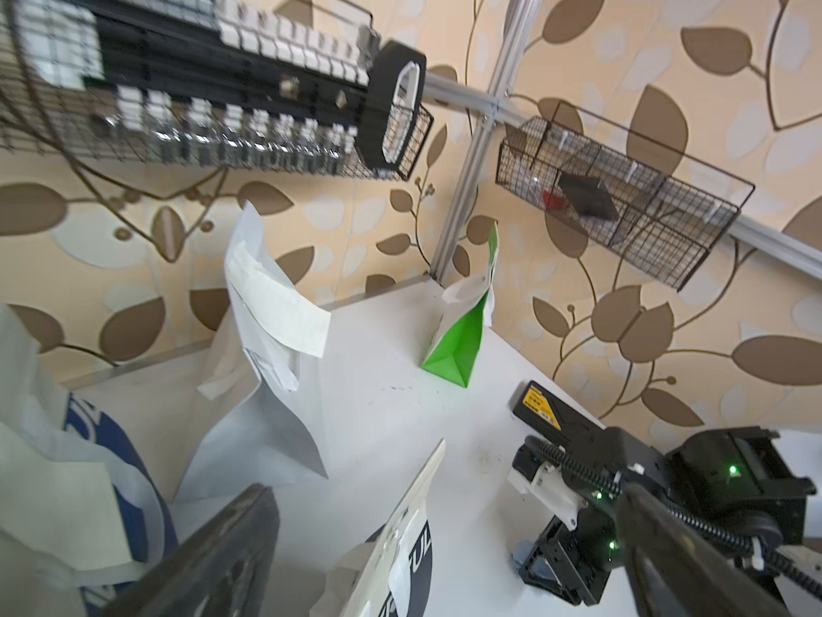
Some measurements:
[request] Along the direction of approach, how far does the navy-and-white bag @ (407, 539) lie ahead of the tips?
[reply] For the fingertips to be even with the navy-and-white bag @ (407, 539), the arm must advance 8.6 centimetres.
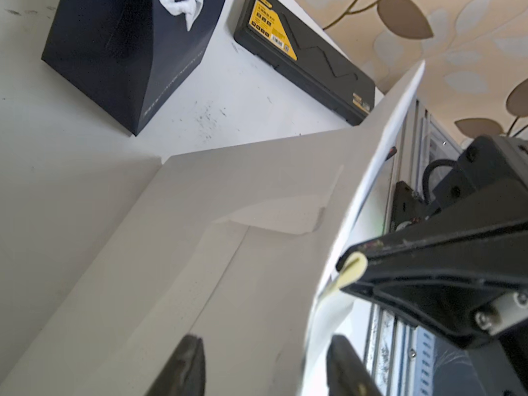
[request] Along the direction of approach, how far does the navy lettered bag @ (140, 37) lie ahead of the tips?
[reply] For the fingertips to be even with the navy lettered bag @ (140, 37), the arm must advance 17.5 centimetres.
